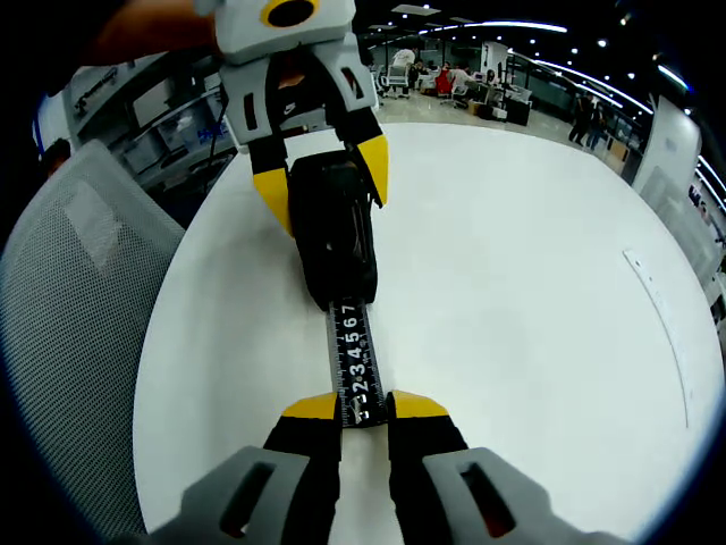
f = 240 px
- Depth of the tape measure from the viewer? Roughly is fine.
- That's 4 inches.
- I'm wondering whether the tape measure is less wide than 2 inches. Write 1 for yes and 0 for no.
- 1
